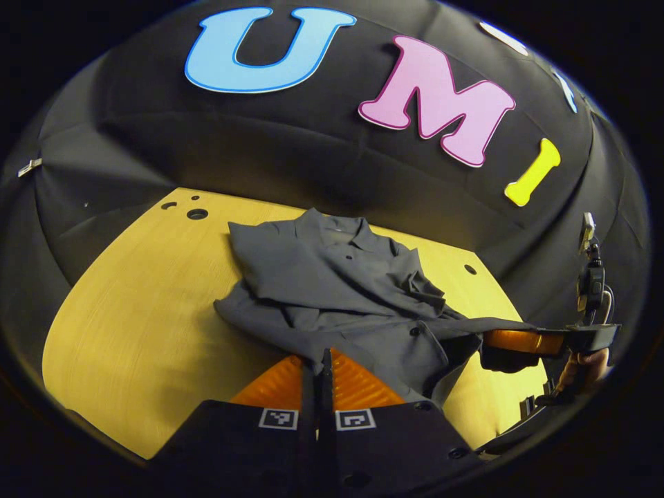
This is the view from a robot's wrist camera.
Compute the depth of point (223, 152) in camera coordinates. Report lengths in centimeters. 42.1 cm
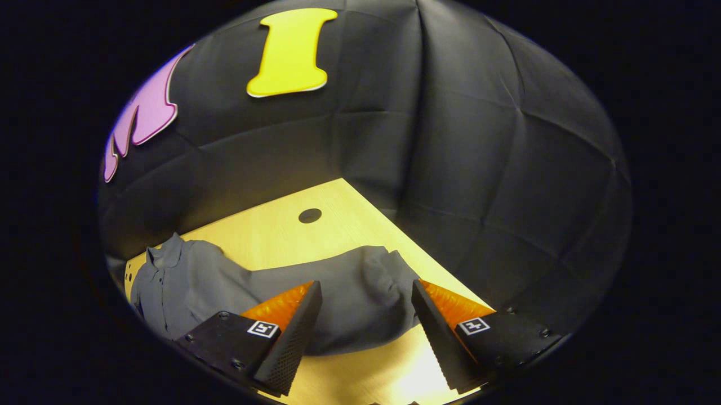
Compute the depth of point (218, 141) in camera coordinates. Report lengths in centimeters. 25.7 cm
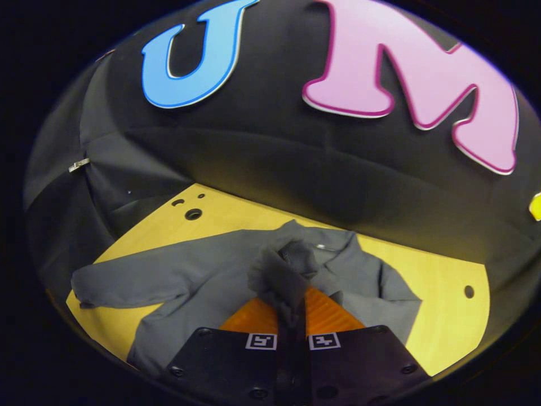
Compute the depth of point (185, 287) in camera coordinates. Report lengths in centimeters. 30.2 cm
